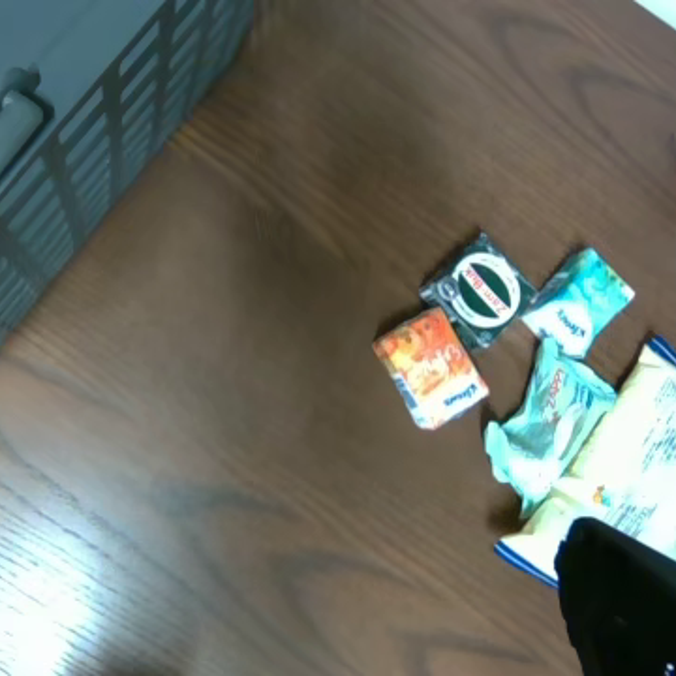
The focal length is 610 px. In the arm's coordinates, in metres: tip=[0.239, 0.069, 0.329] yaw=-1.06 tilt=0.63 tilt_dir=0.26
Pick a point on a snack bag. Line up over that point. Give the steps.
Snack bag: pixel (536, 444)
Going straight down, the gripper lands at: (172, 457)
Gap right in the image ~ 0.260 m
Gap up in the image ~ 0.010 m
Image right, in the arm's axes = (cos(yaw), sin(yaw)) = (cos(-1.06), sin(-1.06)) = (0.489, -0.872)
Image up, in the arm's axes = (-sin(yaw), cos(yaw)) = (0.872, 0.489)
Move = gap right * image right + gap up * image up = 0.260 * (0.489, -0.872) + 0.010 * (0.872, 0.489) = (0.136, -0.222) m
Target = tip + move = (0.239, 0.069) + (0.136, -0.222) = (0.375, -0.153) m
Length of the move = sqrt(0.136**2 + (-0.222)**2) = 0.260 m
Lined up to begin with (within 0.02 m)? 0.260 >= 0.02, so no
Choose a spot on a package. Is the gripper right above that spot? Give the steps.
Package: pixel (423, 353)
Going straight down, the gripper lands at: (172, 457)
Gap right in the image ~ 0.173 m
Gap up in the image ~ 0.073 m
Image right, in the arm's axes = (cos(yaw), sin(yaw)) = (cos(-1.06), sin(-1.06)) = (0.489, -0.872)
Image up, in the arm's axes = (-sin(yaw), cos(yaw)) = (0.872, 0.489)
Move = gap right * image right + gap up * image up = 0.173 * (0.489, -0.872) + 0.073 * (0.872, 0.489) = (0.148, -0.115) m
Target = tip + move = (0.239, 0.069) + (0.148, -0.115) = (0.387, -0.046) m
Length of the move = sqrt(0.148**2 + (-0.115)**2) = 0.187 m
Lined up (within 0.02 m)? 0.187 >= 0.02, so no
